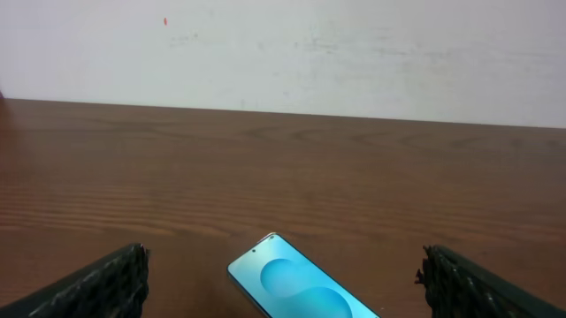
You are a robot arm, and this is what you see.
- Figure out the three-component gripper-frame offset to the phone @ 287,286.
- 0.1 inches to the right, 5.8 inches down, 4.4 inches forward
